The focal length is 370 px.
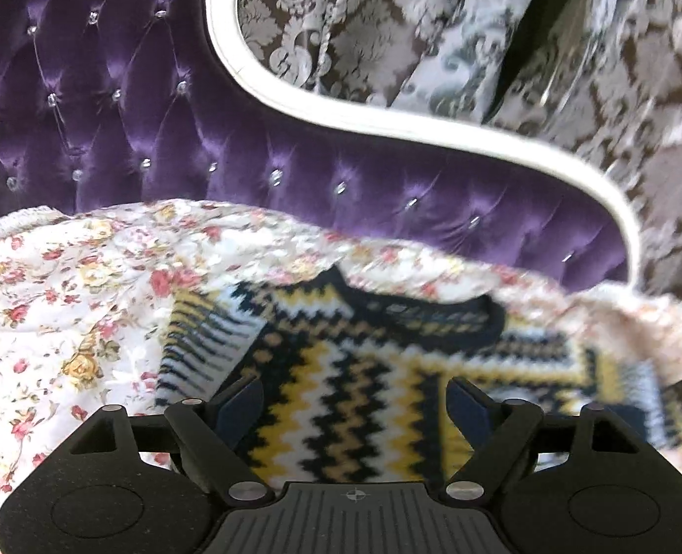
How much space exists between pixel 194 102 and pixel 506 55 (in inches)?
16.89

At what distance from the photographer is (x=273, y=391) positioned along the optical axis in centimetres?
21.1

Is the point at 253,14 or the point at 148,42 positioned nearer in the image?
the point at 148,42

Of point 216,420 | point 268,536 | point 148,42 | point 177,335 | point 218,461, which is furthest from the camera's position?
point 148,42

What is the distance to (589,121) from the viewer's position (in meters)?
0.429

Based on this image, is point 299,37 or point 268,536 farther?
point 299,37

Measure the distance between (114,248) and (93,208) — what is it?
0.584ft

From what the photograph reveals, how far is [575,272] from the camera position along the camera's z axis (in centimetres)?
49.5

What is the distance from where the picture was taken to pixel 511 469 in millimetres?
63

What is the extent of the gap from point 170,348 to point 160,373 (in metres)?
0.023

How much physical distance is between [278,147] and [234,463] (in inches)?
17.33

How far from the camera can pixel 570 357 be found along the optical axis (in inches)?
12.39

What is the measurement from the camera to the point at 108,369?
0.191m

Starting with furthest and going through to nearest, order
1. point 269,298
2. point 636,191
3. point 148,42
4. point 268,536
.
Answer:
point 636,191 > point 148,42 > point 269,298 > point 268,536

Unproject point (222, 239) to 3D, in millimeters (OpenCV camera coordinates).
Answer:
(-119, -39, 356)

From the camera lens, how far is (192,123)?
0.418 meters

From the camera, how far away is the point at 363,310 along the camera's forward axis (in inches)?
12.13

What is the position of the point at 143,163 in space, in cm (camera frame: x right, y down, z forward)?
(-26.0, -15.2, 41.9)

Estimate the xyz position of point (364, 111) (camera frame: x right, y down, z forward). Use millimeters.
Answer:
(30, -221, 455)

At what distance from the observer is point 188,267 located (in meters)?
0.304

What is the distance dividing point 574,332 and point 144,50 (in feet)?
2.105

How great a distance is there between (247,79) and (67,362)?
40.7 centimetres

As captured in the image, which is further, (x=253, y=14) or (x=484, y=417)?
(x=253, y=14)
